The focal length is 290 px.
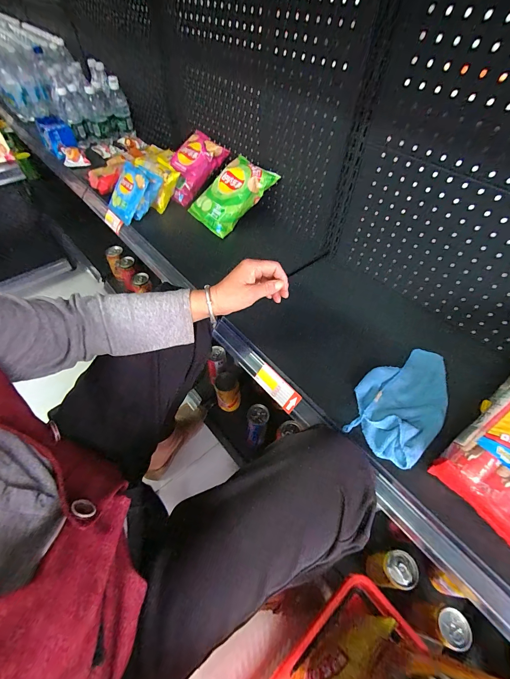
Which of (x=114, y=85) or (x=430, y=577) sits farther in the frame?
(x=114, y=85)

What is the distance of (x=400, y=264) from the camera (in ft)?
2.004

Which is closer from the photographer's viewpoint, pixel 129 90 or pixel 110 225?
pixel 110 225

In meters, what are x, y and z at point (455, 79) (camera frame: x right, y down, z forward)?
(0.278, -0.360, 0.405)

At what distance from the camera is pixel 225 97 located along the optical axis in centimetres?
73.1

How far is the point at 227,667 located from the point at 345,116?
1106mm

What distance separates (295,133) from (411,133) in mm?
255

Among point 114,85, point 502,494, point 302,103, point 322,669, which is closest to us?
point 502,494

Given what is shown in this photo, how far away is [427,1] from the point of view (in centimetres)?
38.2

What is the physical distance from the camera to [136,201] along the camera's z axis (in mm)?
768

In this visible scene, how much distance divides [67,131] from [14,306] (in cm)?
96.9

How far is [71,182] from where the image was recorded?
944mm

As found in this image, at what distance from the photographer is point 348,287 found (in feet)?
2.347

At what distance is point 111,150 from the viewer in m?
0.982

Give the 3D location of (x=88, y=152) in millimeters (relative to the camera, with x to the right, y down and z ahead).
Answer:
(-561, -632, 987)

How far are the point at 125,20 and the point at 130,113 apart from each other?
24.5 centimetres

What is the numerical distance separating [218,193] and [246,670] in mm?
1052

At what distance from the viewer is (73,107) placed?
0.980m

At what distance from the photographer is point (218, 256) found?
933 millimetres

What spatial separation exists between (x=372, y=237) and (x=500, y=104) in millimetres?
267

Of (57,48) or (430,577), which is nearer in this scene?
(430,577)

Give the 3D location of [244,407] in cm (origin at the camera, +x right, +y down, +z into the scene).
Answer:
(-3.0, 19.8, 85.3)

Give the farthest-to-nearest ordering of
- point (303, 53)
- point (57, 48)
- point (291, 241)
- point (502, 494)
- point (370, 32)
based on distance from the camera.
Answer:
point (57, 48), point (291, 241), point (303, 53), point (370, 32), point (502, 494)
